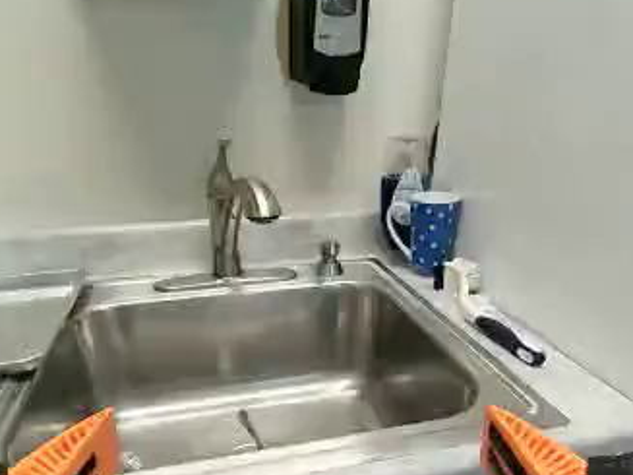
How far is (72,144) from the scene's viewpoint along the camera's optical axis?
0.815 meters

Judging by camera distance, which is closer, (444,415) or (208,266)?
(444,415)

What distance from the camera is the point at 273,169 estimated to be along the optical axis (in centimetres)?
92.6

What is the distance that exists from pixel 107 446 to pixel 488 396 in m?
0.467

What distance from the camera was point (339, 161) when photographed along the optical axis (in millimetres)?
960

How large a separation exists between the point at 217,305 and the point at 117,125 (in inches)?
13.99

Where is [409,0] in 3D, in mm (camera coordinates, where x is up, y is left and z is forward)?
(412, -162, 910)

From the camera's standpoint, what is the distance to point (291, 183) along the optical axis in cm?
94.3

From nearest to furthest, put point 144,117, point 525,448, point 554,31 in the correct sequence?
1. point 525,448
2. point 554,31
3. point 144,117

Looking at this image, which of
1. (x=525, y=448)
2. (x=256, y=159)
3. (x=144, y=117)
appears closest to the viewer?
(x=525, y=448)

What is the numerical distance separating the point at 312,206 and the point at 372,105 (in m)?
0.220

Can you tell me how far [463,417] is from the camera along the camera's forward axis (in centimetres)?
48.5

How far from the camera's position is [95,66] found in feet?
2.613

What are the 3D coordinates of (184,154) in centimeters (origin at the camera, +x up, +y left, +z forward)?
(14.7, 24.2, 87.1)

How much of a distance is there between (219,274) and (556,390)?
0.551m

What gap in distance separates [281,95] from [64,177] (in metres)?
0.413

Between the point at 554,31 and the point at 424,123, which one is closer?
the point at 554,31

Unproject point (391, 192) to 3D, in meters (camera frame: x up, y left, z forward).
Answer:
(0.081, -0.145, 0.935)

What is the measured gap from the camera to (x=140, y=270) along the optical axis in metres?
0.870

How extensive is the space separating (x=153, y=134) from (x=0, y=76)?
24.2 cm

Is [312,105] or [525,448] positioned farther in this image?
[312,105]

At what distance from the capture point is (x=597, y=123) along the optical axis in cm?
57.9

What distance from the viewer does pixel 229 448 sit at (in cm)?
71.0
